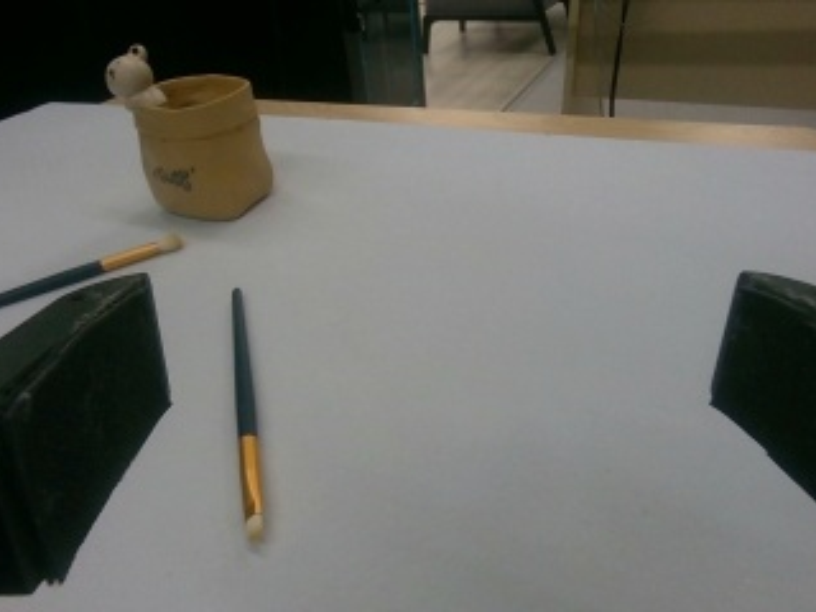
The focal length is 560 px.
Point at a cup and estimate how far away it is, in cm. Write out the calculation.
Position in the image: (207, 167)
Edges: (144, 160), (261, 137)
Size in the image = √((261 − 144)² + (160 − 137)²) = 119 px
True size ≈ 7.7 cm
Distance from the camera = focal length × true size ÷ size in the image = 560 × 7.7 ÷ 119 = 36.2 cm
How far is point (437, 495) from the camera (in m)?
0.188
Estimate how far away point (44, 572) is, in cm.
6.2
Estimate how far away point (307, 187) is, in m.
0.401
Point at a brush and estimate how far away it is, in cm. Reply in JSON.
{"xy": [169, 243], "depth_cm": 34.5}
